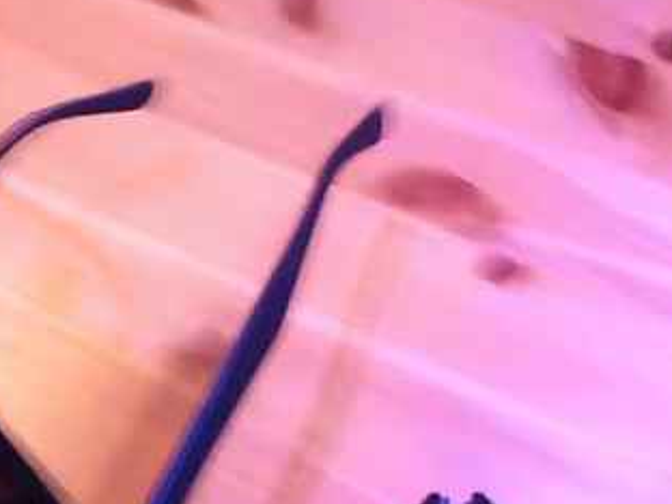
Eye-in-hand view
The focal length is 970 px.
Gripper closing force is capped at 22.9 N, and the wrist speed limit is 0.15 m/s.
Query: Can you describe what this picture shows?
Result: Two dark, curved arms that look like part of a pair of glasses lie over a pale wooden surface lit in pink and orange.
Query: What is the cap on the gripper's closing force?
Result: The gripper's closing force is capped at 22.9 N.
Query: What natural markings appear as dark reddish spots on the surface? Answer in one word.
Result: Knots
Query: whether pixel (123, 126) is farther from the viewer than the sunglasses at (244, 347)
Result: Yep.
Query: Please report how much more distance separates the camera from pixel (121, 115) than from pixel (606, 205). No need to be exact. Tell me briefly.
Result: by 0.07m
